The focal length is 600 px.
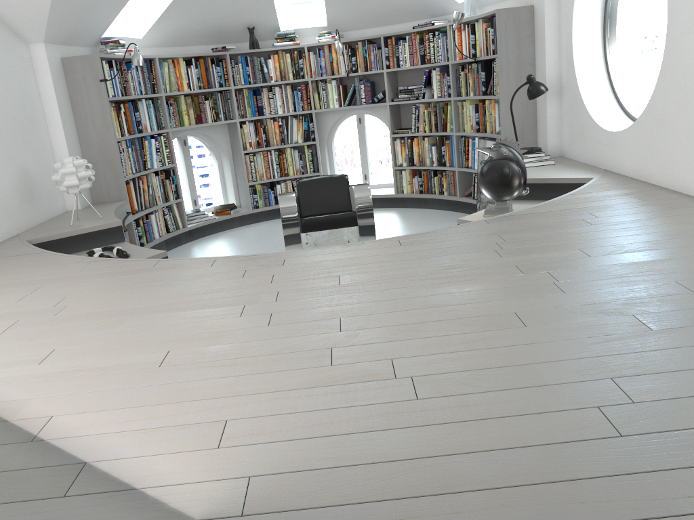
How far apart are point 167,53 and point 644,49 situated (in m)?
25.3

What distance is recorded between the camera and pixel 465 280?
2.53m

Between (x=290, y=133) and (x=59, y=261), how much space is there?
13.7ft

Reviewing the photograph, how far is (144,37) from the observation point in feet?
21.1

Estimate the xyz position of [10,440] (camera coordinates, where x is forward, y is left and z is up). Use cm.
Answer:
(166, 93, -55)

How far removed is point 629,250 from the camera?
106 inches

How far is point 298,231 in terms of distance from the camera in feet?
17.4

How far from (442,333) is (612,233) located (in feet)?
4.55

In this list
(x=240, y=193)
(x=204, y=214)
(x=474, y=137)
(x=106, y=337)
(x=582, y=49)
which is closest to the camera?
(x=106, y=337)

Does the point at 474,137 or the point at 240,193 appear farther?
the point at 240,193

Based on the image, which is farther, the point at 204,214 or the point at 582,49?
the point at 204,214

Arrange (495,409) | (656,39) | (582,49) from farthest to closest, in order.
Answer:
(656,39), (582,49), (495,409)

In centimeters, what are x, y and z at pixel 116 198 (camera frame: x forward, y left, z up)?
(580, 223, 42)

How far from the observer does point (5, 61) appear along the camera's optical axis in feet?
15.6

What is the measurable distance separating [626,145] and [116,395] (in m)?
3.80

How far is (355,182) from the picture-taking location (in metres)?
31.4

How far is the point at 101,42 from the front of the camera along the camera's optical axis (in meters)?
5.93

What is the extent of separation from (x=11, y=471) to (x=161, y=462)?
0.39 m

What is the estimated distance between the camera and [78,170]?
4761mm

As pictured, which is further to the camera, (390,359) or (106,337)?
(106,337)

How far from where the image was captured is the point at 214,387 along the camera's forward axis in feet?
6.02

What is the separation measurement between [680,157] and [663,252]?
51.7 inches

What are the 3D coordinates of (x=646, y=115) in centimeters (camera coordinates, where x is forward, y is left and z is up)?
(395, -197, 83)
